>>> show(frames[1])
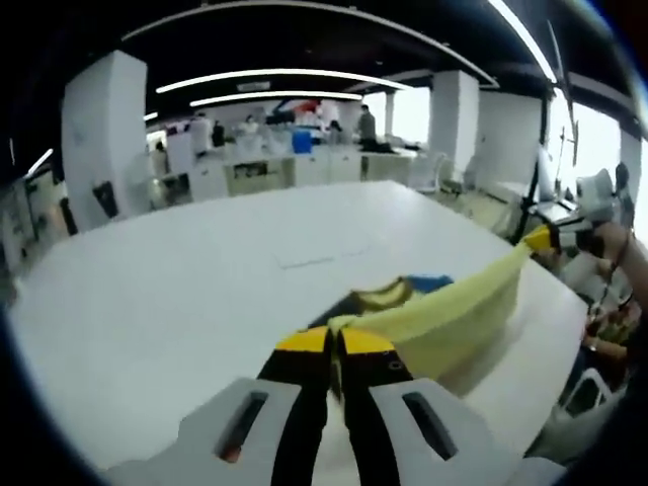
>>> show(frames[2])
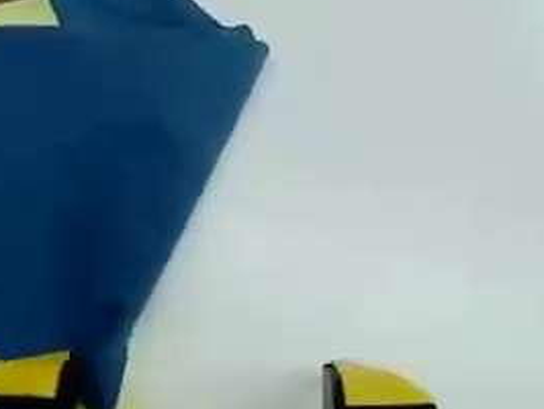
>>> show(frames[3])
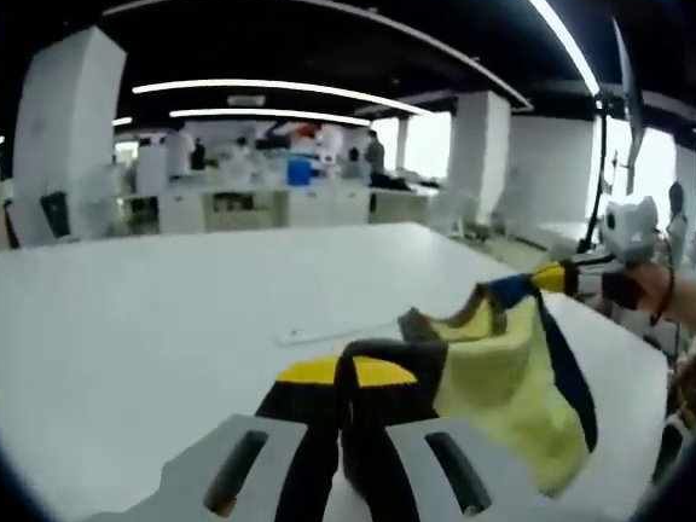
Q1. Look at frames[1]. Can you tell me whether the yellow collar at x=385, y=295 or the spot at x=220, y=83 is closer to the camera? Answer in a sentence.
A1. Of the yellow collar at x=385, y=295 and the spot at x=220, y=83, the camera is closer to the yellow collar at x=385, y=295.

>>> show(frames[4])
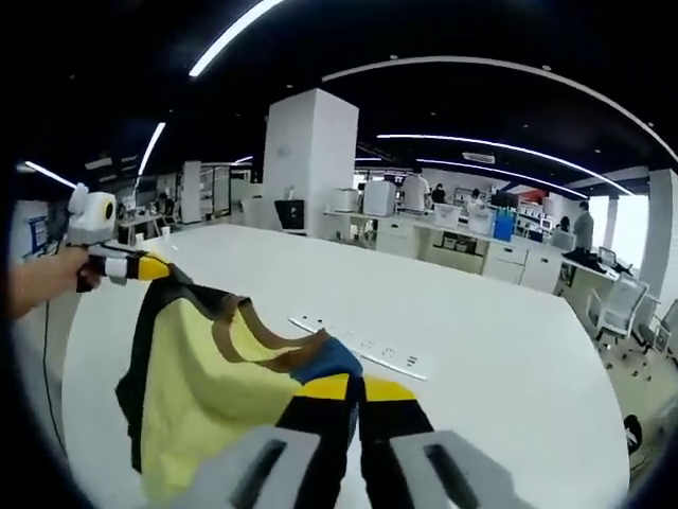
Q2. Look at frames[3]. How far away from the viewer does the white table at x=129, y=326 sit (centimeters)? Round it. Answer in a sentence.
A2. The white table at x=129, y=326 is at a depth of 30cm.

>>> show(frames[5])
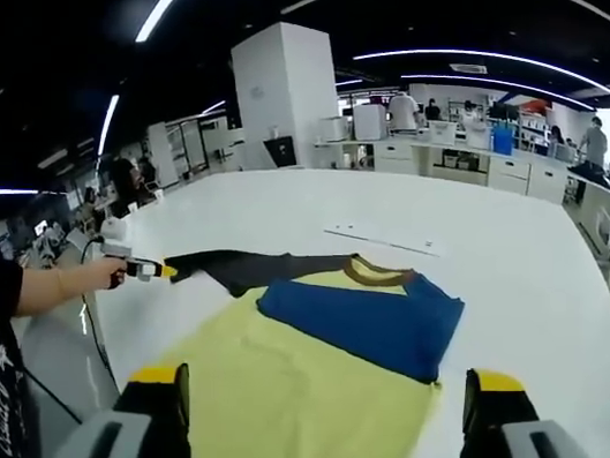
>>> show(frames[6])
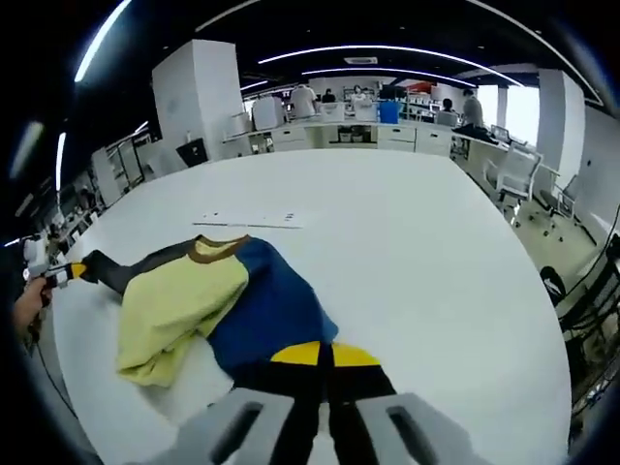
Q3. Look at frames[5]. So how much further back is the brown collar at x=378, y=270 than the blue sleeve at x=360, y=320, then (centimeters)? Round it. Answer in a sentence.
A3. Along the depth axis, the brown collar at x=378, y=270 lies beyond the blue sleeve at x=360, y=320 by 10cm.

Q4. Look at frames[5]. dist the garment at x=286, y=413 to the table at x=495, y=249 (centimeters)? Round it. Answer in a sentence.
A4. The Euclidean distance from the garment at x=286, y=413 to the table at x=495, y=249 measures 51cm.

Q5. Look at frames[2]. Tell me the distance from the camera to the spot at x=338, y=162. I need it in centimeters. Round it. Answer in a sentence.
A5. In camera coordinates, the spot at x=338, y=162 has a depth of 16cm.

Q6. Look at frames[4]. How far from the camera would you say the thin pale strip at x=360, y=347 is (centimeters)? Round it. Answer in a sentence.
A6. From where the picture was taken, the thin pale strip at x=360, y=347 is about 38cm away.

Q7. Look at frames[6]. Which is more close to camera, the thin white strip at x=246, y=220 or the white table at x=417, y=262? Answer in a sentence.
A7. From the camera's viewpoint, the closer of the thin white strip at x=246, y=220 and the white table at x=417, y=262 is the white table.

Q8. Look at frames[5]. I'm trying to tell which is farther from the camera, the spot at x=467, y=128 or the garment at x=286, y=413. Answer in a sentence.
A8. Comparing the garment at x=286, y=413 and the spot at x=467, y=128, the more distant object is the spot at x=467, y=128.

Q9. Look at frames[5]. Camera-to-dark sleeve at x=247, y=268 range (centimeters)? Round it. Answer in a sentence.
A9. The depth of the dark sleeve at x=247, y=268 is 50cm.

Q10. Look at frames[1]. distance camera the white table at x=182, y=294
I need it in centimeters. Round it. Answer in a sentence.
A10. The depth of the white table at x=182, y=294 is 37cm.

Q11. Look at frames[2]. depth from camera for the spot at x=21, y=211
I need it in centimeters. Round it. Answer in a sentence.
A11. The z-distance from the camera to the spot at x=21, y=211 is 13cm.

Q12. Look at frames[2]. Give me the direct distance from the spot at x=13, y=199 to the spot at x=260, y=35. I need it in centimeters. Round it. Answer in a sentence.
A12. Measured point to point, the spot at x=13, y=199 and the spot at x=260, y=35 are 12cm apart.

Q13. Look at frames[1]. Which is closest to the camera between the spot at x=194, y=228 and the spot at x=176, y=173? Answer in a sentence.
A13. Between the spot at x=194, y=228 and the spot at x=176, y=173, the one closer to the camera is the spot at x=194, y=228.

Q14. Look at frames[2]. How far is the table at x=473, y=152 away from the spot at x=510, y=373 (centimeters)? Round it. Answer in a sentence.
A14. distance from the table at x=473, y=152 to the spot at x=510, y=373 is roughly 10cm

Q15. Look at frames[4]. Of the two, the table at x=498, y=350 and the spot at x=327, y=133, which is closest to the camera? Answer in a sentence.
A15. Between the table at x=498, y=350 and the spot at x=327, y=133, the one that comes first in depth is the table at x=498, y=350.

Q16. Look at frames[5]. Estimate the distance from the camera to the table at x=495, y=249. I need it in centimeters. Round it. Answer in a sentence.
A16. The table at x=495, y=249 is at a depth of 41cm.

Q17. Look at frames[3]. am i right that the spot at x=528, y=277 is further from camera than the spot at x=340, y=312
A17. No.

